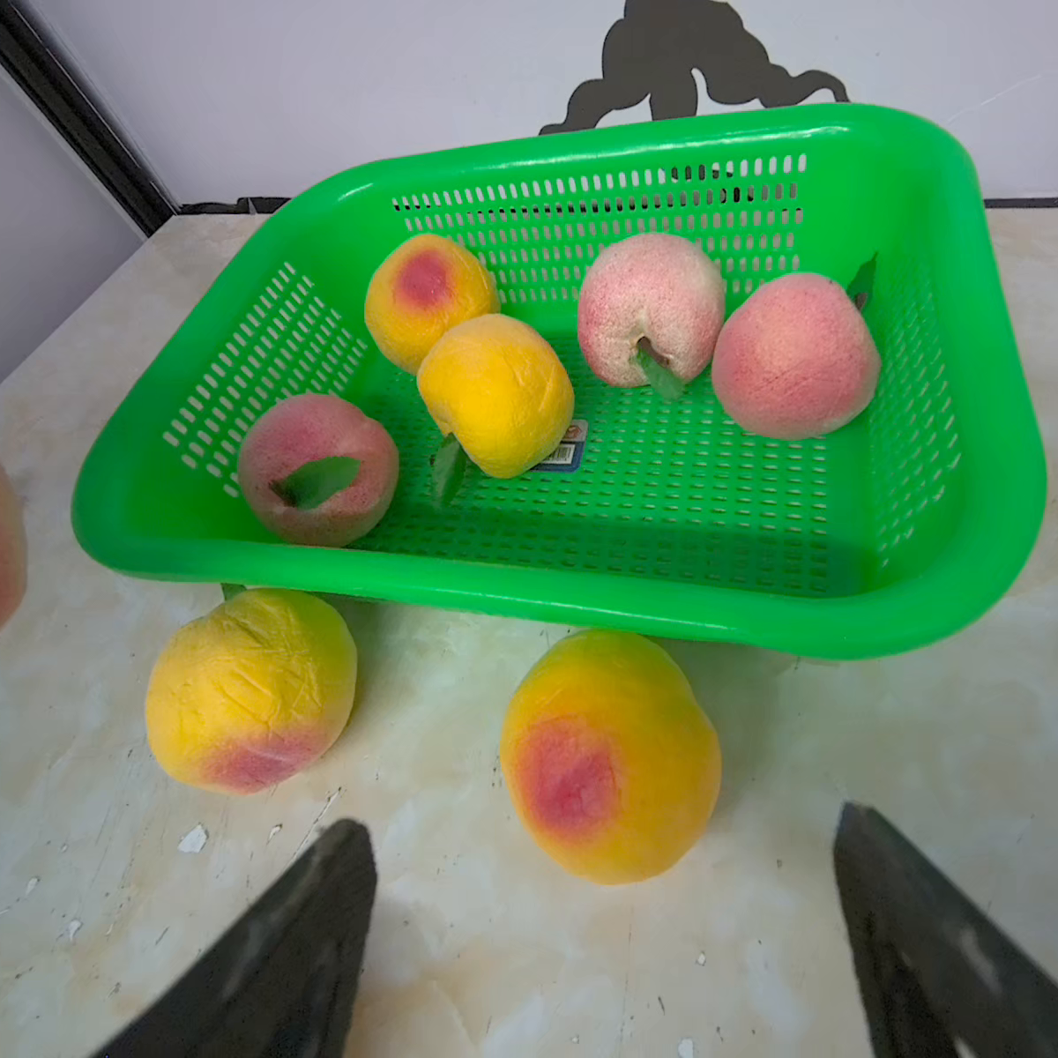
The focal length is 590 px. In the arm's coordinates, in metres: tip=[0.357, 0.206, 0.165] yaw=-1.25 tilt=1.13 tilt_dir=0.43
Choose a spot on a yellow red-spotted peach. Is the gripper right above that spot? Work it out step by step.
Yellow red-spotted peach: pixel (610, 761)
Where the gripper would land: (693, 935)
Gap right in the picture ≈ -0.016 m
Gap up in the picture ≈ 0.037 m
Picture right, in the arm's axes = (cos(yaw), sin(yaw)) = (cos(-1.25), sin(-1.25)) = (0.315, -0.949)
Picture up, in the arm's axes = (-sin(yaw), cos(yaw)) = (0.949, 0.315)
Move = gap right * picture right + gap up * picture up = -0.016 * (0.315, -0.949) + 0.037 * (0.949, 0.315) = (0.030, 0.027) m
New position = tip + move = (0.357, 0.206) + (0.030, 0.027) = (0.387, 0.233) m
Length of the move = sqrt(0.030^2 + 0.027^2) = 0.040 m
Lined up (within 0.02 m)? 0.040 >= 0.02, so no
